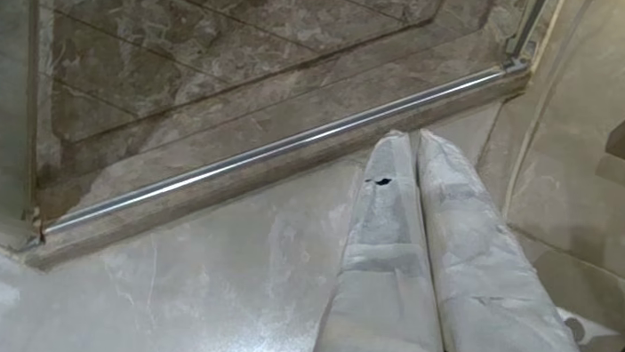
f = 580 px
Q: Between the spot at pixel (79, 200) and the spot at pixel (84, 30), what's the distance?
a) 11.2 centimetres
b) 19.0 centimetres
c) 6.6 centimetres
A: b) 19.0 centimetres
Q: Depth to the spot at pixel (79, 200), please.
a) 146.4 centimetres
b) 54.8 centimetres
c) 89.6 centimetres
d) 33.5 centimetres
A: b) 54.8 centimetres
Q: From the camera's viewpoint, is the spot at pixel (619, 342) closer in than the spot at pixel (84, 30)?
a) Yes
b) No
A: a) Yes
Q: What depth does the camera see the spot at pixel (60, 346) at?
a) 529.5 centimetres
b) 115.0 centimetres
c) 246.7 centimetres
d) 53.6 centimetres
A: d) 53.6 centimetres
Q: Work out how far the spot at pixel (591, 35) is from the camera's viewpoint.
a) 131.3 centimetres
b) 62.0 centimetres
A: b) 62.0 centimetres
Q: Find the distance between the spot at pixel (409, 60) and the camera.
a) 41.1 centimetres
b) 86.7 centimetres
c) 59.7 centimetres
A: c) 59.7 centimetres
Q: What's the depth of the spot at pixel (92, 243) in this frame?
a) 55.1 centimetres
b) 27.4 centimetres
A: a) 55.1 centimetres
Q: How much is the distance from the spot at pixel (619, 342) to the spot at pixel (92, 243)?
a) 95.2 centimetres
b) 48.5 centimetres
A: b) 48.5 centimetres
